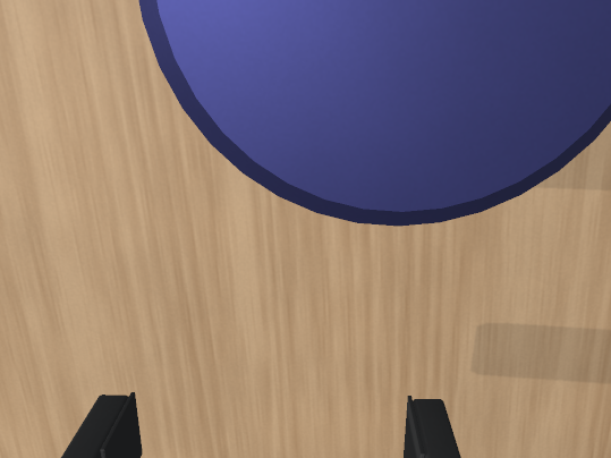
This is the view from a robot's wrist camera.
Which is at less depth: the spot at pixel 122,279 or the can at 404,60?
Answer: can at 404,60
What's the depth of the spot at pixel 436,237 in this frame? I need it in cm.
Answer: 13.0
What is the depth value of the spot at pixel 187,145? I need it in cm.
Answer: 12.4
